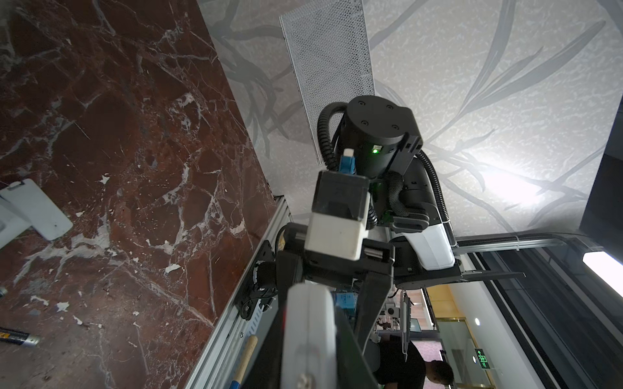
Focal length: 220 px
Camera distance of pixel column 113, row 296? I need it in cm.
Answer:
About 28.0 cm.
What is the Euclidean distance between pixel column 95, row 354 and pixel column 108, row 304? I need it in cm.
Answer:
About 4.9 cm.
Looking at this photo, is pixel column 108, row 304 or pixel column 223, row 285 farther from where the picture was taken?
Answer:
Pixel column 223, row 285.
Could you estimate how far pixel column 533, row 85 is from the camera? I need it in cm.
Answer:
About 54.8 cm.
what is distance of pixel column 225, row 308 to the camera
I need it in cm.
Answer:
About 46.2 cm.
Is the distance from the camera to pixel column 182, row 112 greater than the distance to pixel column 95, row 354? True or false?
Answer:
True.
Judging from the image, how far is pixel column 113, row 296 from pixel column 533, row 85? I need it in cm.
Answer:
About 93.6 cm.
